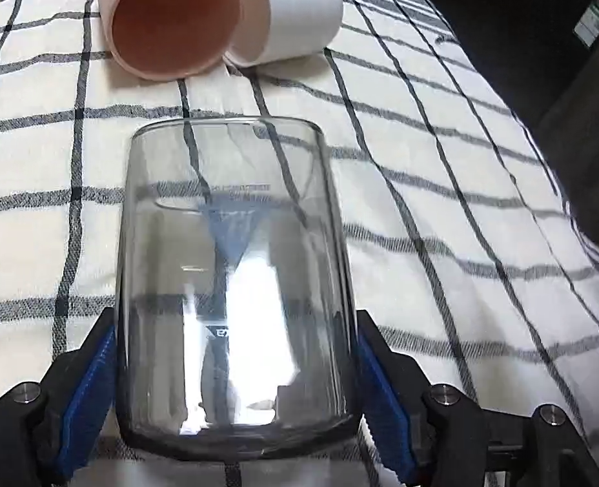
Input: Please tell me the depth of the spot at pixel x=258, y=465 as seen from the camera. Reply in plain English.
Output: Estimated at 0.124 m.
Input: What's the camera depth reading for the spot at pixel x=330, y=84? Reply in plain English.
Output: 0.241 m from the camera.
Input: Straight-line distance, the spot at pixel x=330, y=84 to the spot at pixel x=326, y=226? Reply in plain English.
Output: Looks like 0.158 m.
